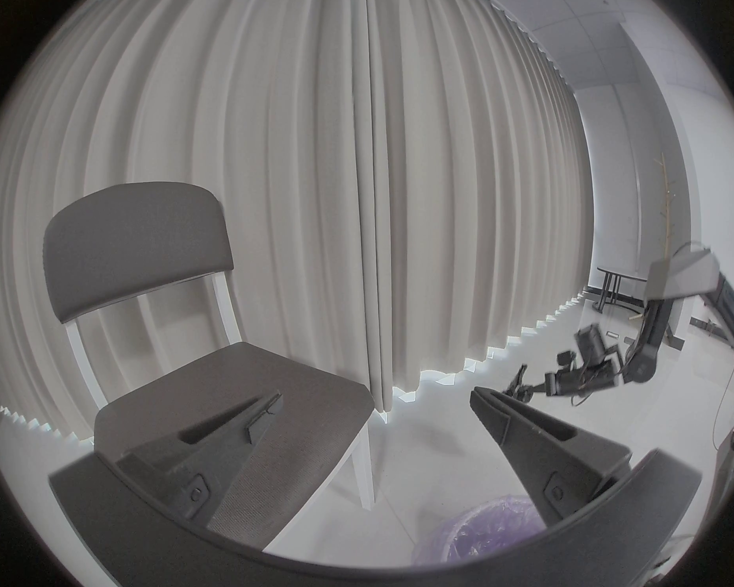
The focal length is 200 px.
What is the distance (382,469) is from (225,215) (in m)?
0.85

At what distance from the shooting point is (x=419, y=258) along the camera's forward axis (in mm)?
659

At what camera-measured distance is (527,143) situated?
72.4 centimetres

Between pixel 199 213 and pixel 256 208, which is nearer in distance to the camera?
pixel 199 213

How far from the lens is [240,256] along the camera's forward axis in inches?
18.23

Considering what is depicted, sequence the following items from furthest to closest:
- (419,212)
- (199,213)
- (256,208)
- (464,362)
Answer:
(464,362)
(419,212)
(256,208)
(199,213)

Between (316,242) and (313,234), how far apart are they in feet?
0.07

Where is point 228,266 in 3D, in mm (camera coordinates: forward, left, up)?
(415, 322, 63)

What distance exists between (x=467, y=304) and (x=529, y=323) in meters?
0.81

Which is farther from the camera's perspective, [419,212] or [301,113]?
[419,212]

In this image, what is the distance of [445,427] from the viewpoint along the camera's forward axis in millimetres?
645

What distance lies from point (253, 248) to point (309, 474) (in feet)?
1.66

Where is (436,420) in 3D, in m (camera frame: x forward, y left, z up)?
(0.689, -0.269, -0.493)

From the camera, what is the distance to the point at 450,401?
0.77m

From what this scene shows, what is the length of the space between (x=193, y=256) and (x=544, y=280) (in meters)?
1.65

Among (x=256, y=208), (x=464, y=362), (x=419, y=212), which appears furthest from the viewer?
(x=464, y=362)

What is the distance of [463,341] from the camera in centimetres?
82.4

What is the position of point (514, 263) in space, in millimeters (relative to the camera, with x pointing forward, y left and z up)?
(832, -699, 144)

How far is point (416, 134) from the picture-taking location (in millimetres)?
537

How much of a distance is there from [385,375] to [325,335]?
252 millimetres

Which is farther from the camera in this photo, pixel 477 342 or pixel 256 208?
pixel 477 342

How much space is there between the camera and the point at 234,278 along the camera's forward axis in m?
0.46

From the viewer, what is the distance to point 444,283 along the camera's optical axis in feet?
2.53
